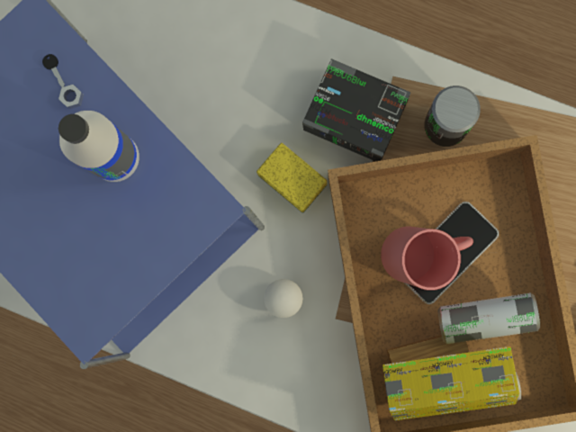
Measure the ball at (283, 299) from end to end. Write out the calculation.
Real size ~ 5.4 cm
Edges: (283, 279), (283, 317)
Size in the image = 317 - 279 = 38 px
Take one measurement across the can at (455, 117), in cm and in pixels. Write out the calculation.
Real size ~ 6.3 cm
Edges: (431, 106), (472, 126)
Size in the image = sqrt((472 - 431)**2 + (126 - 106)**2) = 46 px
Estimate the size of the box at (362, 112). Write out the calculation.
Real size ~ 12.5 cm
Edges: (316, 93), (395, 127)
Size in the image = sqrt((395 - 316)**2 + (127 - 93)**2) = 86 px
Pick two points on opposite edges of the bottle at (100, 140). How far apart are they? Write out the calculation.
Real size ~ 5.9 cm
Edges: (82, 167), (112, 123)
Size in the image = sqrt((112 - 82)**2 + (167 - 123)**2) = 53 px
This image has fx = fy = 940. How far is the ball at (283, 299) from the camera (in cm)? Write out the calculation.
Depth = focal length * real size / size in the image = 940 * 5.4 / 38 = 133.6 cm
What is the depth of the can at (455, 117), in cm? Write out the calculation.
Depth = focal length * real size / size in the image = 940 * 6.3 / 46 = 128.7 cm
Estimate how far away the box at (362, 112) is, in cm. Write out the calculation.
Depth = focal length * real size / size in the image = 940 * 12.5 / 86 = 136.6 cm
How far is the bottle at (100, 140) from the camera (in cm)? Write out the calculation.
Depth = focal length * real size / size in the image = 940 * 5.9 / 53 = 104.6 cm
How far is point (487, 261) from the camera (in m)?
1.381
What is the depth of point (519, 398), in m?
1.327
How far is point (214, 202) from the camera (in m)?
1.170
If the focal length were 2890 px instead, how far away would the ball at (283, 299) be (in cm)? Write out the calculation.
Depth = focal length * real size / size in the image = 2890 * 5.4 / 38 = 410.7 cm
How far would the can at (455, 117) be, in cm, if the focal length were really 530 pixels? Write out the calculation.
Depth = focal length * real size / size in the image = 530 * 6.3 / 46 = 72.6 cm
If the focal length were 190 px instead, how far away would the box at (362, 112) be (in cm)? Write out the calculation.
Depth = focal length * real size / size in the image = 190 * 12.5 / 86 = 27.6 cm
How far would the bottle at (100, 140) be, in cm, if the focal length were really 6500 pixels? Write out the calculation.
Depth = focal length * real size / size in the image = 6500 * 5.9 / 53 = 723.6 cm
